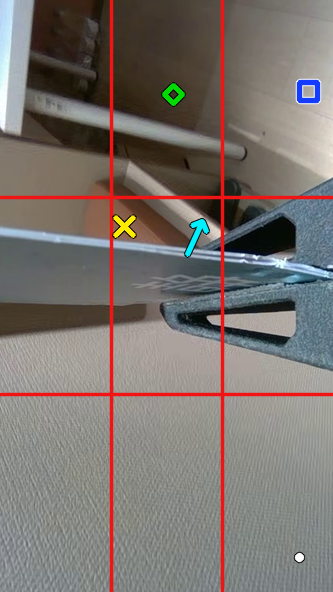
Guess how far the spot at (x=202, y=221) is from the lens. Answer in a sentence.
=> The estimated depth of the spot at (x=202, y=221) from the camera is 861 millimetres.
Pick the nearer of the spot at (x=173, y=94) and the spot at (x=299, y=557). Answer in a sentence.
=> Of the spot at (x=173, y=94) and the spot at (x=299, y=557), the one in front from the camera's view is the spot at (x=299, y=557).
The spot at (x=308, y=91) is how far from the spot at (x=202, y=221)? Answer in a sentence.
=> Between the spot at (x=202, y=221) and the spot at (x=308, y=91), the distance is 580 millimetres.
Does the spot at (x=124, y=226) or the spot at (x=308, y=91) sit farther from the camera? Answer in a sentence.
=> In this photo, of the spot at (x=124, y=226) and the spot at (x=308, y=91), the more distant one is the spot at (x=308, y=91).
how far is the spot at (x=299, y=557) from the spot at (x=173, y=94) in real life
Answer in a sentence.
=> The segment joining the spot at (x=173, y=94) and the spot at (x=299, y=557) has a length of 1634 millimetres.
